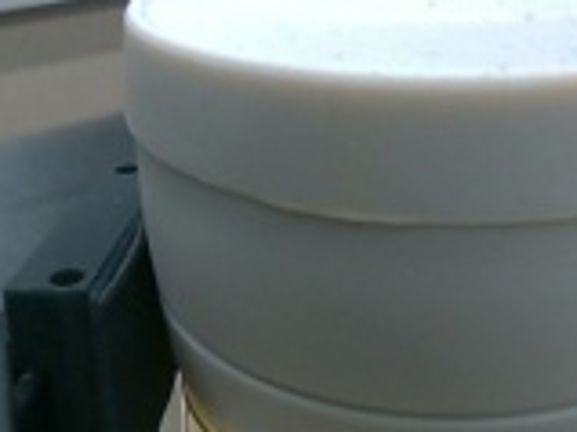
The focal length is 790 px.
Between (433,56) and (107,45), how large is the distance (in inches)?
55.03

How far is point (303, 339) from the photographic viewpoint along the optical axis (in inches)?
2.60

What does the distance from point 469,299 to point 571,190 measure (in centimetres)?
1.1

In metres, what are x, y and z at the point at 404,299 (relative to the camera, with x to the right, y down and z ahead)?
(0.009, 0.006, 0.060)

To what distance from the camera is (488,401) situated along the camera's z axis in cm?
6.4

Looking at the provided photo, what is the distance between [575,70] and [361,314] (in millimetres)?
24

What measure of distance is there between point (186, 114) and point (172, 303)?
0.022 meters

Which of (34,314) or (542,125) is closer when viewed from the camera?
(542,125)

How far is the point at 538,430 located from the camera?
0.066m

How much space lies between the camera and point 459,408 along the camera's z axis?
65 mm

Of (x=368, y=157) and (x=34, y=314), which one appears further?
(x=34, y=314)

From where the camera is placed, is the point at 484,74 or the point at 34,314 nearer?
the point at 484,74

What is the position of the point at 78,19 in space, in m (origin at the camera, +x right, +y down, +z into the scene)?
(-0.356, -0.334, 1.346)

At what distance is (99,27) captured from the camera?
1368 millimetres

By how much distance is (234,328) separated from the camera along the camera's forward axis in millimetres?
70

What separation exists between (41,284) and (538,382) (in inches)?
1.78

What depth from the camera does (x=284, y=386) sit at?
70 mm

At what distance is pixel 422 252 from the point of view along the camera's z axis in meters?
0.058

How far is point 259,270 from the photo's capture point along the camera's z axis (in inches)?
2.56

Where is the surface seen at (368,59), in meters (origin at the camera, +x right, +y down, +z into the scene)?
(0.006, -0.011, 0.055)

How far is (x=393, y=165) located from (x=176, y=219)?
23 mm
